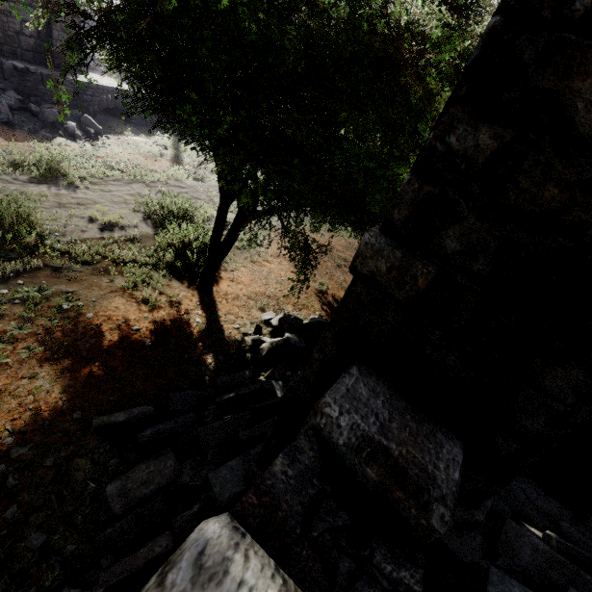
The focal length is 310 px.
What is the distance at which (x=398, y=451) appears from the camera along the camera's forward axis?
1549 millimetres

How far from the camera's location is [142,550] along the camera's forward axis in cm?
298

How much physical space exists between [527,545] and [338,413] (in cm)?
333

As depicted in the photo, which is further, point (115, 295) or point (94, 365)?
point (115, 295)

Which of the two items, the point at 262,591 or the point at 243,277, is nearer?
the point at 262,591

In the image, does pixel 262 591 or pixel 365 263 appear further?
pixel 365 263

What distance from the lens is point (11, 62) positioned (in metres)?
11.6

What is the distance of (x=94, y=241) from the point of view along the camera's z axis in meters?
7.17

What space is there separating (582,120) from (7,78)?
17.5 metres

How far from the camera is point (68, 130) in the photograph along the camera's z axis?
39.4ft

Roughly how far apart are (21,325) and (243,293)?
4.11 meters

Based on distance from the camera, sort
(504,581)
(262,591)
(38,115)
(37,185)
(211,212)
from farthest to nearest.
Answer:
(38,115) → (211,212) → (37,185) → (504,581) → (262,591)

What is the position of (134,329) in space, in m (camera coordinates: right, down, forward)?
(-2.82, 0.59, 5.42)

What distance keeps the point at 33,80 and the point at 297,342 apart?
15137mm

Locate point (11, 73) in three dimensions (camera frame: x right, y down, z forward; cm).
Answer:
(-1065, -832, 1166)

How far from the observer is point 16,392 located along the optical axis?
12.9 ft

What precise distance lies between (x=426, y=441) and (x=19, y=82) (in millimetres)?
17664

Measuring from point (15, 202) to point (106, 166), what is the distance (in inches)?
181

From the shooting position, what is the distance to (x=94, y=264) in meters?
6.44

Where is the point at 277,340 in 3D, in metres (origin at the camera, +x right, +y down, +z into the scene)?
(-0.34, 0.84, 5.88)

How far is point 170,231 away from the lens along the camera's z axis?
7.86m

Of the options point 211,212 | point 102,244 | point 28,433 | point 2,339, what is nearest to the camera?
point 28,433

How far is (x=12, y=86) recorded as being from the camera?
11811 mm
